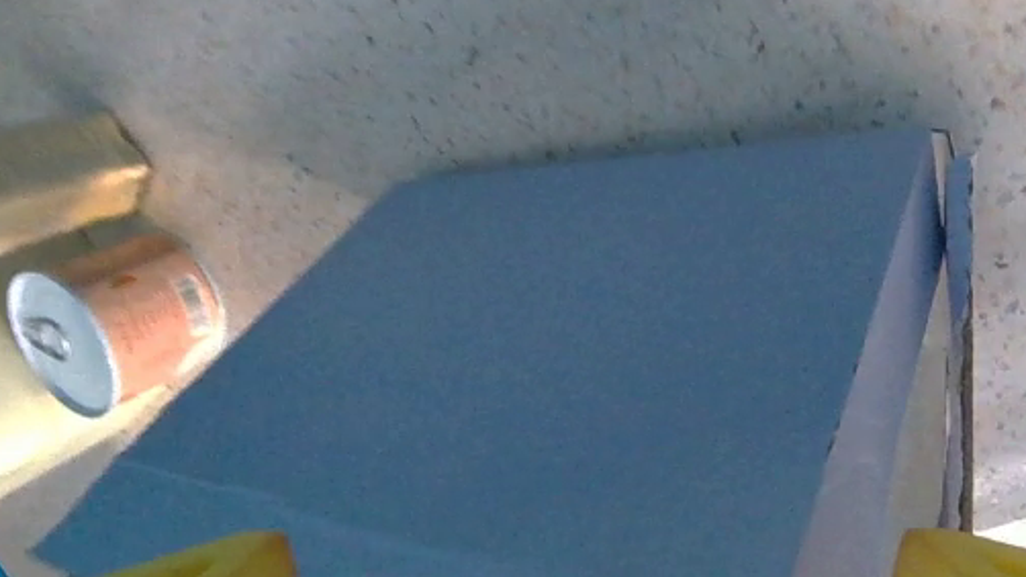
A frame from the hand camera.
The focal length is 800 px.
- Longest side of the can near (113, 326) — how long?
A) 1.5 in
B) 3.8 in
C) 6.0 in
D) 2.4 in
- B
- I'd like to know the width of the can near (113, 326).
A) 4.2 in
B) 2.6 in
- B
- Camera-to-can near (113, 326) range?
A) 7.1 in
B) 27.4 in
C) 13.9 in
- C
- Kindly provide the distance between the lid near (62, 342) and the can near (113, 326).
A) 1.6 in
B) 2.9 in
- A
